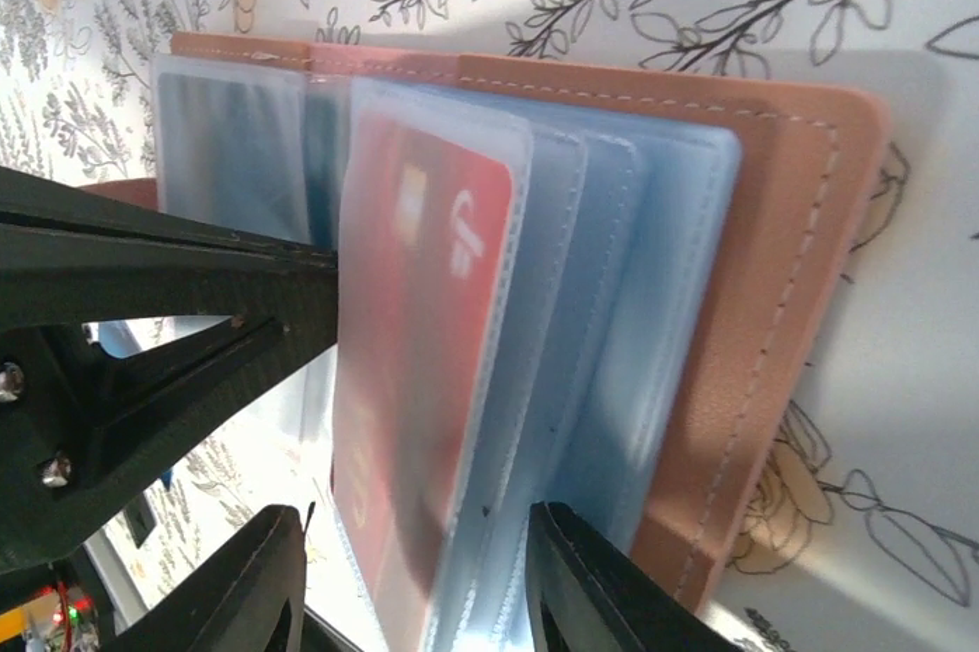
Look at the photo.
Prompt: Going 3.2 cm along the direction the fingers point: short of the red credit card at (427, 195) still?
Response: No.

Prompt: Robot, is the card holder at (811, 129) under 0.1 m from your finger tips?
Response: Yes.

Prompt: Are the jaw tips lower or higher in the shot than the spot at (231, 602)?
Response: Higher.

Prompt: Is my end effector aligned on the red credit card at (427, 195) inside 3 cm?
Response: No.

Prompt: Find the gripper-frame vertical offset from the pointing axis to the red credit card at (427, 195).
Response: Up by 5.0 cm.

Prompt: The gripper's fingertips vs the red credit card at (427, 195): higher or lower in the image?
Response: Lower.

